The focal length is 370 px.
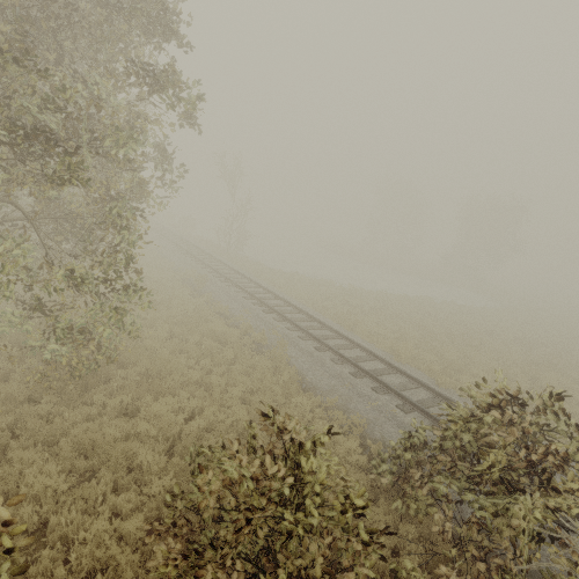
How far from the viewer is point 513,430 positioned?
5.94 meters

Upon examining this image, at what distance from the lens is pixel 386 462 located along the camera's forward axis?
8.50 meters

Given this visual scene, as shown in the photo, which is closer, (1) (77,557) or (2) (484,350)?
(1) (77,557)

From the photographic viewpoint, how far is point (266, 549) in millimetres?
5509

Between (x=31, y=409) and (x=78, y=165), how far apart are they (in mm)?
5855

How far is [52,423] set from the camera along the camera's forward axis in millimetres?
8125

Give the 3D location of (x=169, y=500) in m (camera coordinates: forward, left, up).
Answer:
(5.19, 1.65, -2.90)

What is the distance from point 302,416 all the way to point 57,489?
5.83 m

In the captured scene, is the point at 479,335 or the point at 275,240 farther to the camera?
the point at 275,240

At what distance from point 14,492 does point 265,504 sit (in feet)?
16.4

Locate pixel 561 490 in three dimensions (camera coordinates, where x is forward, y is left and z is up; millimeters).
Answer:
(5806, -4045, -2989)

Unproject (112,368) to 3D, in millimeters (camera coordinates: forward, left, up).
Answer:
(10274, 4920, -2194)

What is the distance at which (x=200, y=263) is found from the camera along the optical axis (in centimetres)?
2411

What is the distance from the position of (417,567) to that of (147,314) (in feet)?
40.6

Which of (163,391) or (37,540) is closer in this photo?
(37,540)

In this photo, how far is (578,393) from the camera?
15.6 meters

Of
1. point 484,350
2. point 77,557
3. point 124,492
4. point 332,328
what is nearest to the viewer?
point 77,557

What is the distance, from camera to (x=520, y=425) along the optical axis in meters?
6.27

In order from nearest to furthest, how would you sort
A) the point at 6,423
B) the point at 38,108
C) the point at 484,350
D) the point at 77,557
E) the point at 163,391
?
the point at 38,108
the point at 77,557
the point at 6,423
the point at 163,391
the point at 484,350

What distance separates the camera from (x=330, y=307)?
885 inches

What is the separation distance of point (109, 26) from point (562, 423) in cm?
1021

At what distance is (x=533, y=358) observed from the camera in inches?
773

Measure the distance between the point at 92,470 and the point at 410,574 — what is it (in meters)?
5.87
